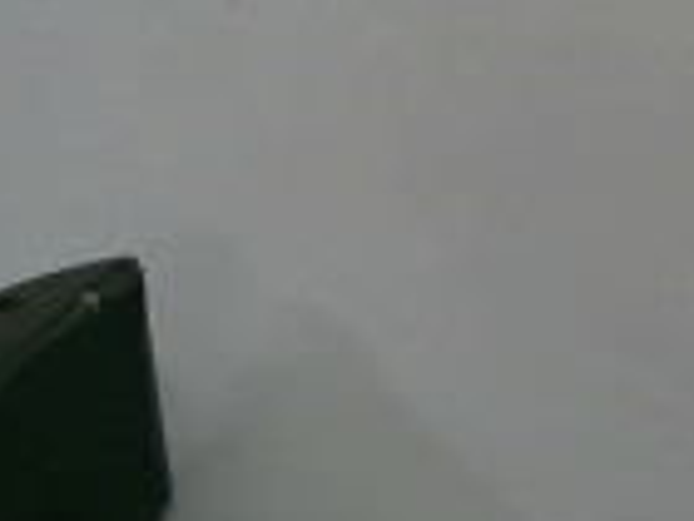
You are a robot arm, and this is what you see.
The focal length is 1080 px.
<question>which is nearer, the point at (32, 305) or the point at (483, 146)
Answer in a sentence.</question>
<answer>Checking the point at (32, 305) against the point at (483, 146), the one with less depth is the point at (32, 305).</answer>
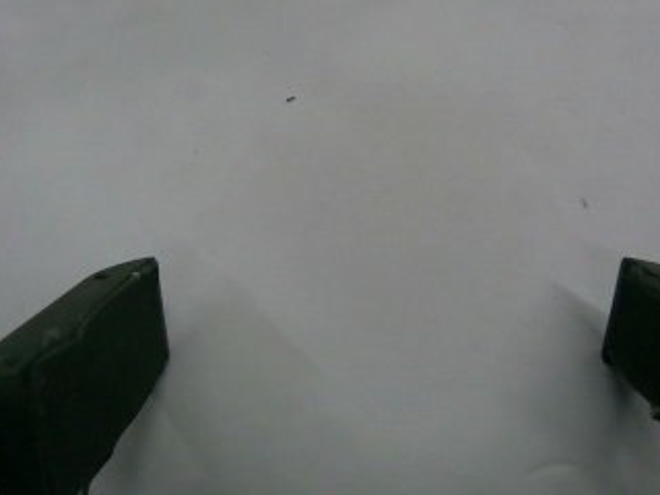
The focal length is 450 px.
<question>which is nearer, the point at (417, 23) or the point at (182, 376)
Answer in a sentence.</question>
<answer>Checking the point at (417, 23) against the point at (182, 376), the one with less depth is the point at (182, 376).</answer>
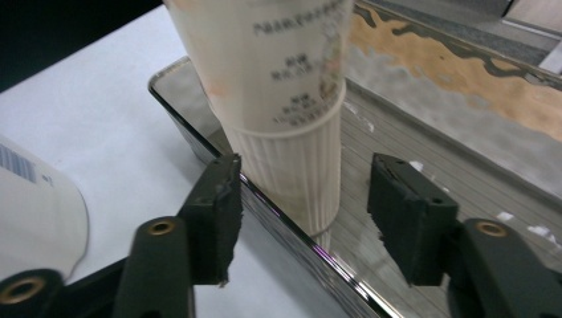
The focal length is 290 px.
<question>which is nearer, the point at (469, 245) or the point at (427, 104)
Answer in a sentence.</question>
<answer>Checking the point at (469, 245) against the point at (427, 104), the one with less depth is the point at (469, 245).</answer>
